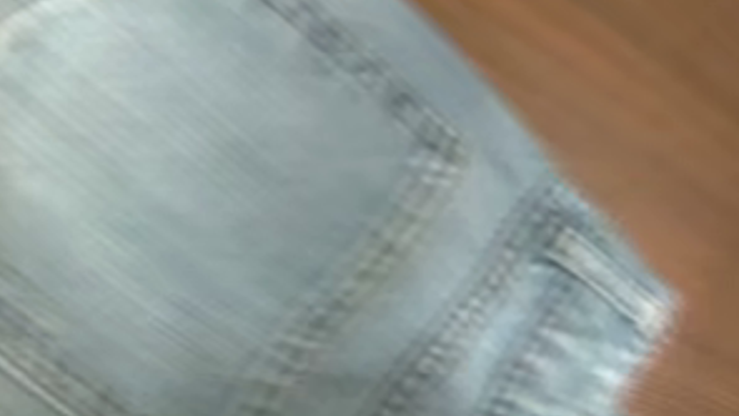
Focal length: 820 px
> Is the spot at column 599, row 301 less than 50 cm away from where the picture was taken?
yes
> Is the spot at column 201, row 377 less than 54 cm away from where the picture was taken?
yes
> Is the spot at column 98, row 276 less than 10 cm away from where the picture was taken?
no
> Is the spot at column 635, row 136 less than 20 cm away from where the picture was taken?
no
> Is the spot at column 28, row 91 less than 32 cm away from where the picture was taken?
yes
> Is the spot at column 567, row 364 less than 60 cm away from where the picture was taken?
yes
